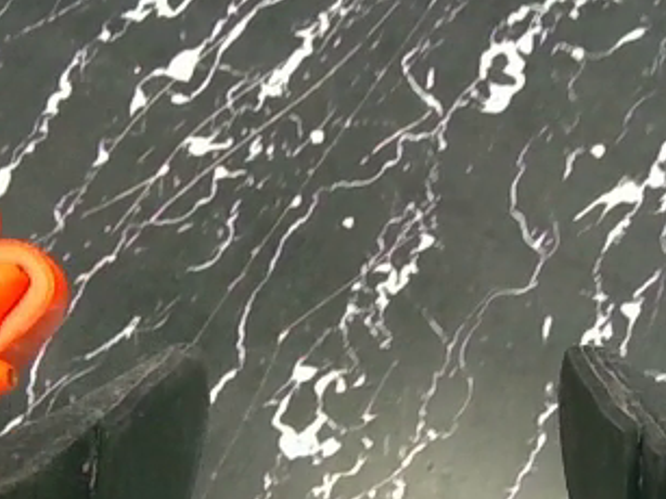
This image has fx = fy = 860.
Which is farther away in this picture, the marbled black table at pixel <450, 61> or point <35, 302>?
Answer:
The marbled black table at pixel <450, 61>, I'd say.
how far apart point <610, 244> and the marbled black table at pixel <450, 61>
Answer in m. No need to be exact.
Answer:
Close to 0.12 m.
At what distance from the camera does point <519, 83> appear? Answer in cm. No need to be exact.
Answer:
It's about 42 cm away.
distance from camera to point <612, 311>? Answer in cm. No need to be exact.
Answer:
37 cm, roughly.
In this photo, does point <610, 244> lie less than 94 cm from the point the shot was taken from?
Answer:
Yes.
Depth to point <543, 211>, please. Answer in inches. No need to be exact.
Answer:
Point <543, 211> sits about 15 in away.
